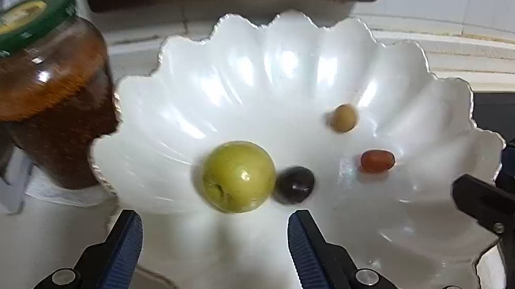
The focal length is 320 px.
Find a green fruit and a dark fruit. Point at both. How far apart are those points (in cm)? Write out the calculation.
Green fruit: at (238, 177), depth ≈ 19.0 cm
Dark fruit: at (294, 185), depth ≈ 20.7 cm
Gap in the image plane ≈ 4.0 cm
Depth gap = 20.7 − 19.0 = 1.7 cm
Total distance = √(gap in the image plane² + depth gap²) = √(4.0² + 1.7²) = 4.3 cm
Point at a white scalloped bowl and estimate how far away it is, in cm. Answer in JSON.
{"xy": [446, 105], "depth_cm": 21.4}
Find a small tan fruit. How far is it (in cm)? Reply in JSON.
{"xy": [345, 118], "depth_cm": 25.9}
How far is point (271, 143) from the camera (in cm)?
26.1
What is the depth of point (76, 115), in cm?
19.7
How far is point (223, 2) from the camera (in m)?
0.290
